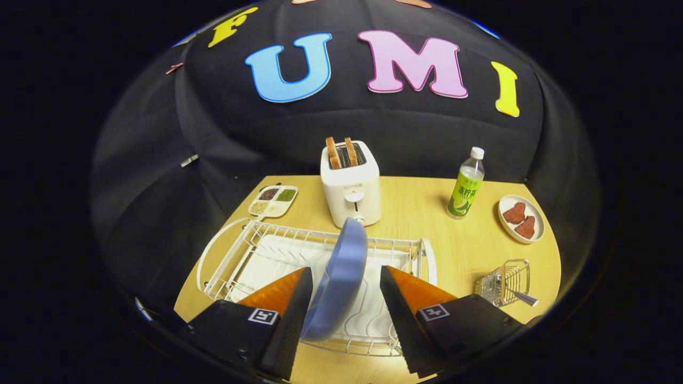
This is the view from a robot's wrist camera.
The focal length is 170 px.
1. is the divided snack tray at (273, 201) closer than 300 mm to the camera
No.
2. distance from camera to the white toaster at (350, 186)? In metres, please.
0.337
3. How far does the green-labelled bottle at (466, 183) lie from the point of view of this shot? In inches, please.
12.8
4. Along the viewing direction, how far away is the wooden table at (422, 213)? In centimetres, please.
44.5
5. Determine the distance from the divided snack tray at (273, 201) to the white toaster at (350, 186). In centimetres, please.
31.9
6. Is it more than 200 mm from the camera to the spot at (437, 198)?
Yes.
